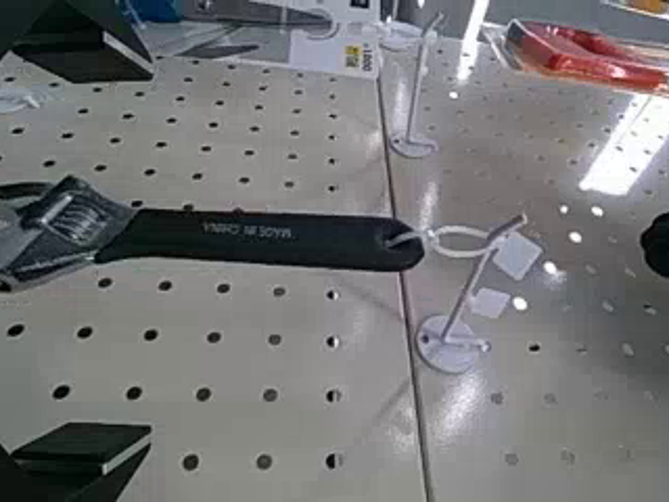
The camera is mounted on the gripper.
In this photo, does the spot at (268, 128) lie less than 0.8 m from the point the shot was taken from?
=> yes
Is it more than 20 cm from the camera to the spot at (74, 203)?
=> no
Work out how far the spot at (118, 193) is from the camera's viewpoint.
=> 0.282 m
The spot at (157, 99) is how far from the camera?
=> 0.349 m
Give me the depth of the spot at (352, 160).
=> 0.328 m
